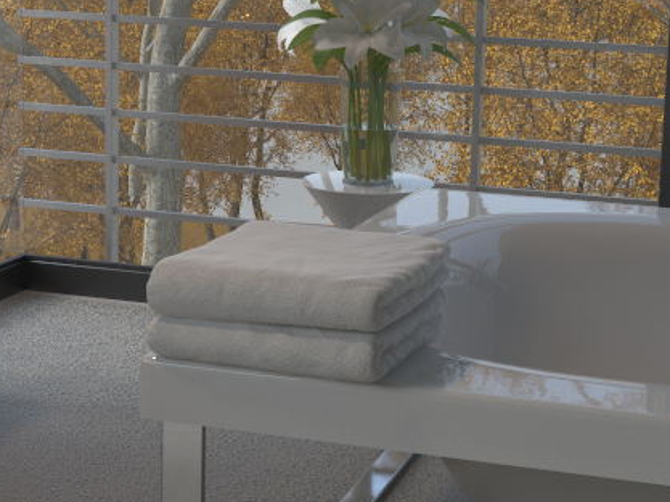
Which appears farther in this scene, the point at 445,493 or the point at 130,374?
the point at 130,374

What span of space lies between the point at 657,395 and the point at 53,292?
2675 millimetres

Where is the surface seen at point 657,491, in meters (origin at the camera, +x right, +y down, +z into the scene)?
(0.44, 0.33, 1.93)

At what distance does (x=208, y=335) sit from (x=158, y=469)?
1102 mm

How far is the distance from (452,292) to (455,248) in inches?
4.2

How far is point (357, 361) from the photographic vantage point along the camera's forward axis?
1750 mm

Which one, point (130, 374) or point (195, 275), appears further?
point (130, 374)

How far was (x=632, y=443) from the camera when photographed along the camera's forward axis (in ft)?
5.53

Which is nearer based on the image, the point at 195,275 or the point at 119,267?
the point at 195,275

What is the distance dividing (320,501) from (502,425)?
3.38 ft

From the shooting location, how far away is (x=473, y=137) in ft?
23.9

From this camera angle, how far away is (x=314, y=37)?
3.05 meters

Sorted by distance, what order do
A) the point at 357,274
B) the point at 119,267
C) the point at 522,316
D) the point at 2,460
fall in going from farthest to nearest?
the point at 119,267 > the point at 2,460 > the point at 522,316 > the point at 357,274

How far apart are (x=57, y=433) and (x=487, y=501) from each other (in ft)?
3.95

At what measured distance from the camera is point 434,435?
177 centimetres

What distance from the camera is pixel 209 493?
108 inches

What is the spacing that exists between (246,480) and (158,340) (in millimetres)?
1015

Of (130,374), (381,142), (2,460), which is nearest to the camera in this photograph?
(2,460)

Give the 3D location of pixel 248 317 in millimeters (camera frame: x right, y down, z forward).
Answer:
(-106, 82, 1804)

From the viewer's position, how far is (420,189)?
3074mm

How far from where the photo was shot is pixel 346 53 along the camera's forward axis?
3.02 metres

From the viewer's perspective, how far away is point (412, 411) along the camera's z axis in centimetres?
177

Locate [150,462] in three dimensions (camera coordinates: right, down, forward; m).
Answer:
(-0.36, 0.41, 2.90)
